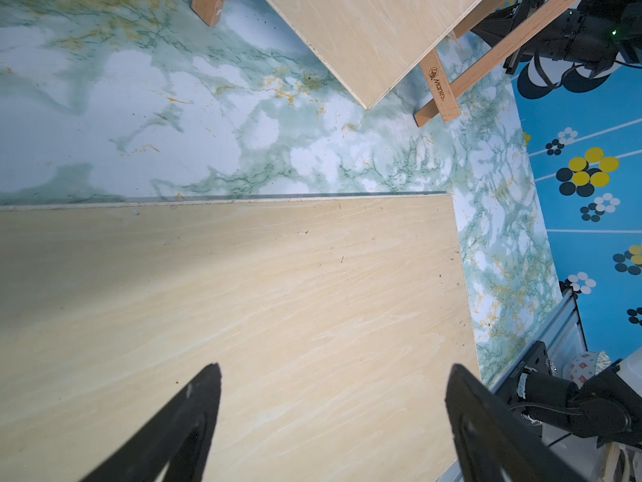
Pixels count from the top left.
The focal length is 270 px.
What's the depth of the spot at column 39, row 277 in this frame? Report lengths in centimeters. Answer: Around 15.8 centimeters.
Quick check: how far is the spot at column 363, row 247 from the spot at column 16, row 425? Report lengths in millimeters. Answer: Around 257 millimeters.
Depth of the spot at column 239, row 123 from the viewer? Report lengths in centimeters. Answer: Around 23.1 centimeters.
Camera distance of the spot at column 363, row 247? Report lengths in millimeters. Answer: Around 283 millimeters.
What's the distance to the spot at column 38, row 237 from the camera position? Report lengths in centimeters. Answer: Around 15.9 centimeters.
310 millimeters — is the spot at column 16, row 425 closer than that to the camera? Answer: Yes.
